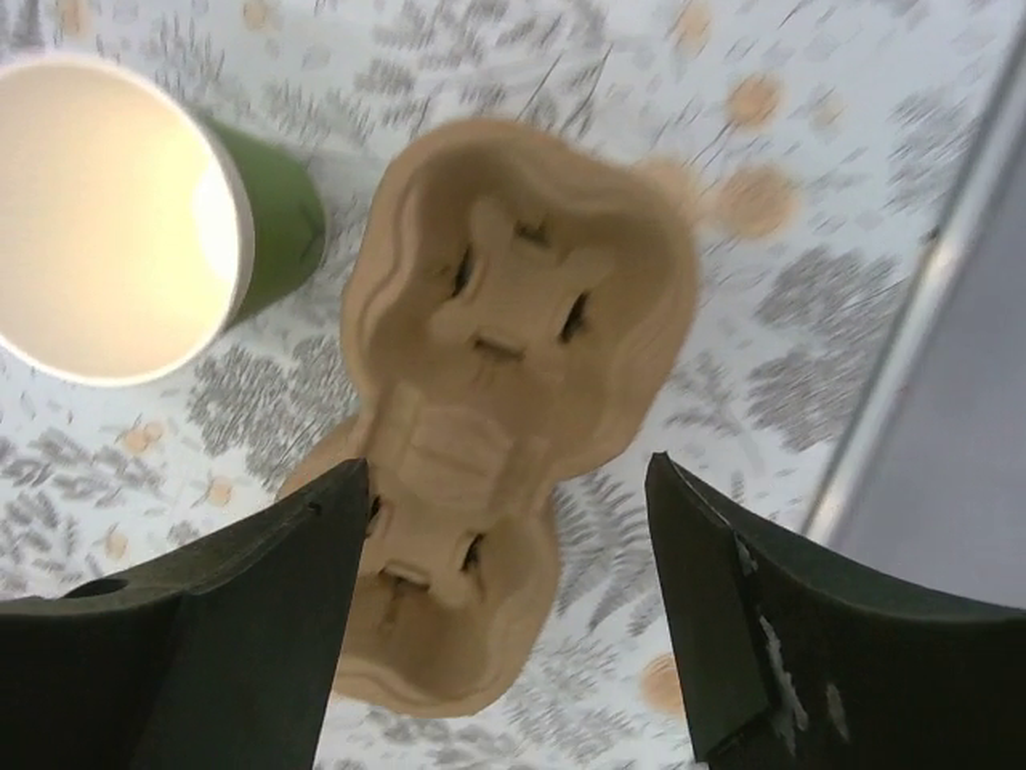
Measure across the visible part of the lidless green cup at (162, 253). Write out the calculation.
Actual size ≈ 7.5 cm
Endpoints: (162, 90), (162, 374)
Size in the image = 374 - 90 = 284 px
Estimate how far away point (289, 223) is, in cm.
21.4
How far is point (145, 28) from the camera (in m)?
0.255
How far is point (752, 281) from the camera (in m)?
0.267
